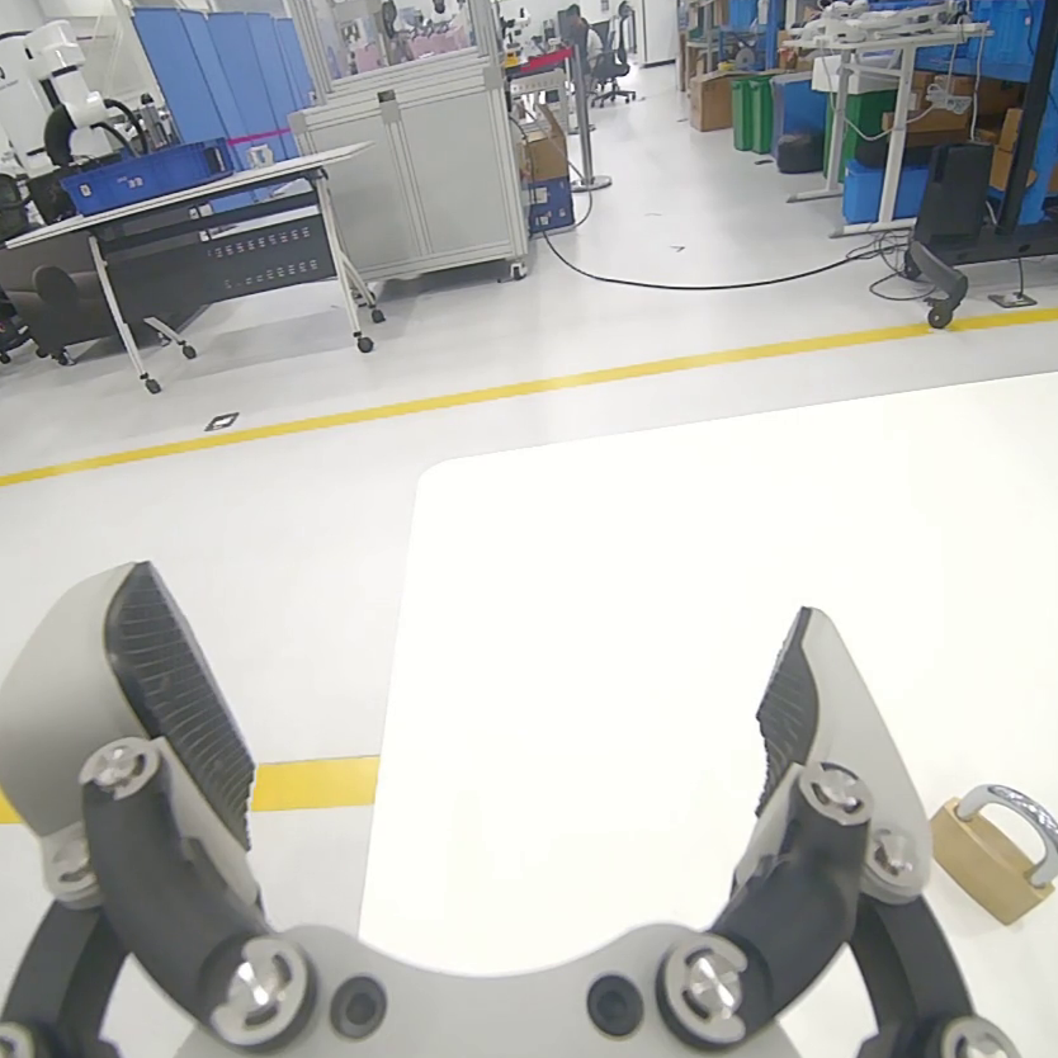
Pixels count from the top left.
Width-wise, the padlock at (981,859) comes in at 47 millimeters.
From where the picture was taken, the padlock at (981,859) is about 226 millimeters away.
